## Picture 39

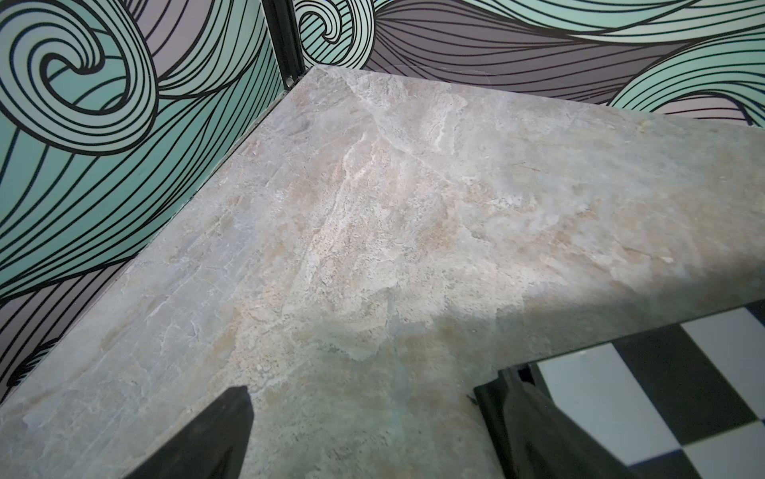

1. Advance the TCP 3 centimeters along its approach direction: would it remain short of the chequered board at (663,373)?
no
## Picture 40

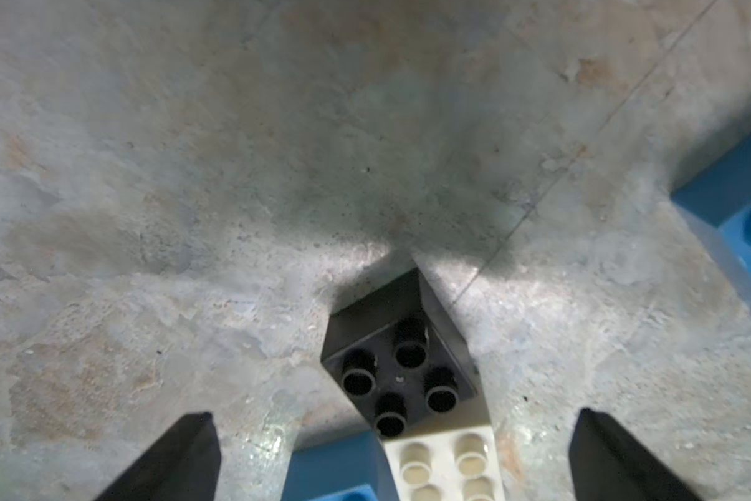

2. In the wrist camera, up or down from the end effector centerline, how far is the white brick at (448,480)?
down: 3.9 centimeters
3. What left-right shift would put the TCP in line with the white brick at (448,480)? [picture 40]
right: 1.7 centimeters
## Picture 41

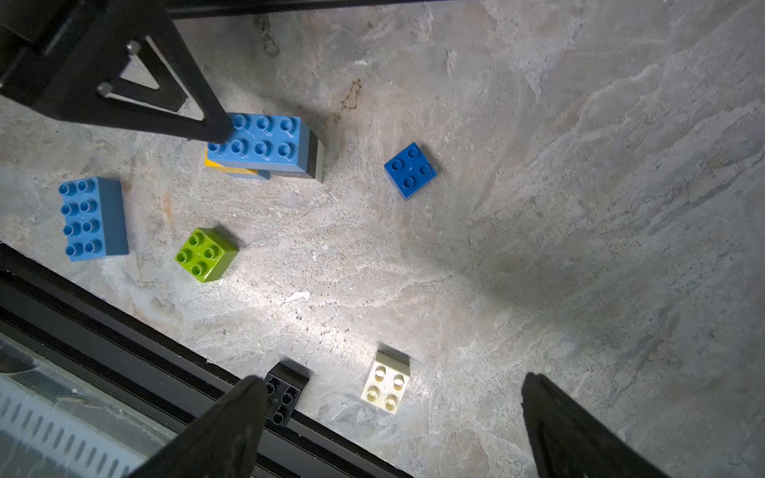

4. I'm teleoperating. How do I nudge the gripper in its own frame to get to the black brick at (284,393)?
left: 8.7 centimeters, down: 11.6 centimeters and forward: 7.8 centimeters
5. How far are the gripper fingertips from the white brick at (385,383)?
roughly 14.0 centimeters
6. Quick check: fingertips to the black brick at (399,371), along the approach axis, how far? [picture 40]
roughly 1.7 centimeters
